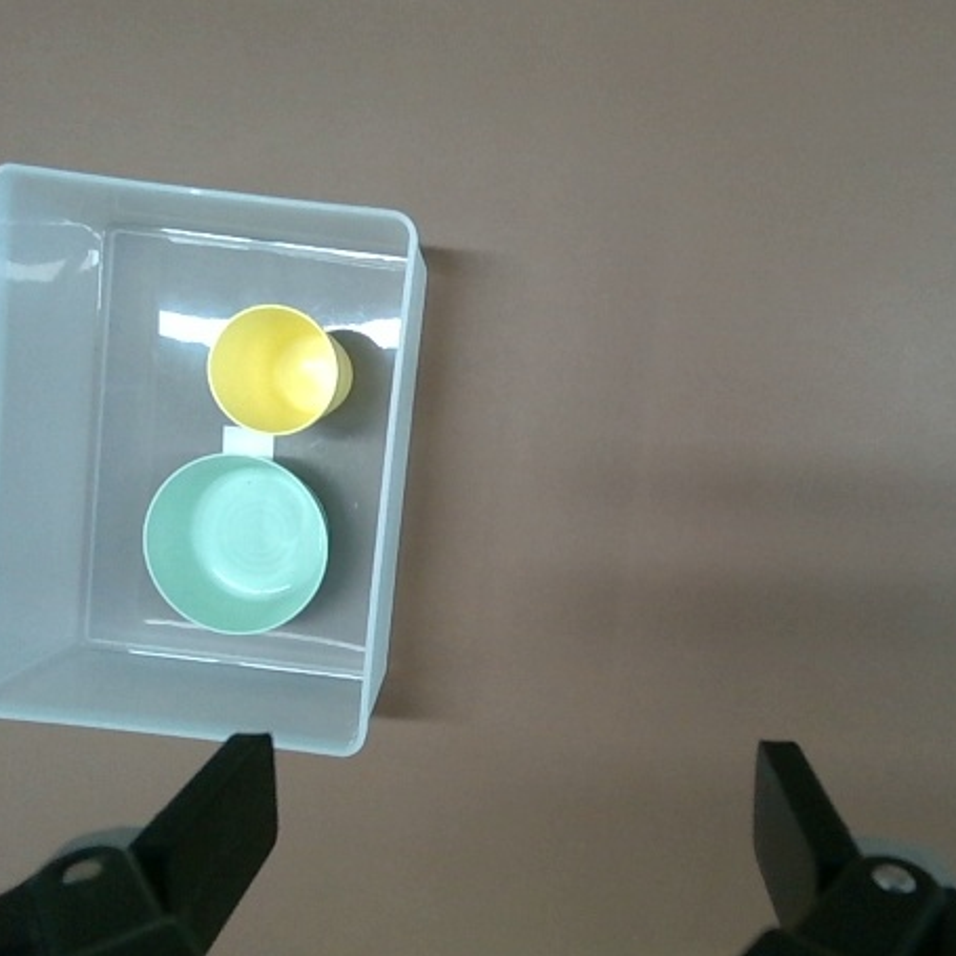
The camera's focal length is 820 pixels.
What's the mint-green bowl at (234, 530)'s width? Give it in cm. 11.6
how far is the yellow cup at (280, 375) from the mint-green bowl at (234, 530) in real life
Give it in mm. 115
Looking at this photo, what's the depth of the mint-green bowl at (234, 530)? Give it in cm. 57.1
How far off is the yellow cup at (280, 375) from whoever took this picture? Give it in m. 0.560
